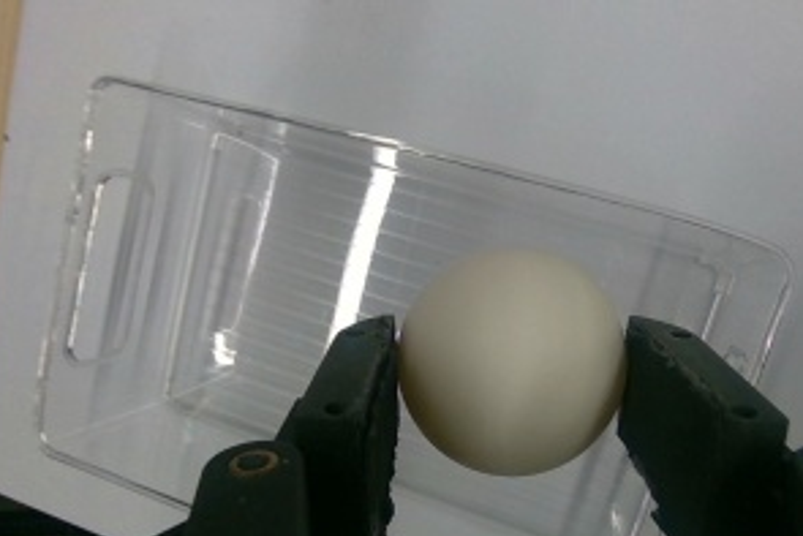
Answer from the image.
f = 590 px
How far back from the lens is the tray located at (129, 151) in inches?
12.6

How far back from the lens is the white ball located at (513, 360) in inches?
3.3

Would a 0.75 inches slot accommodate the white ball located at (513, 360) widthwise?
no

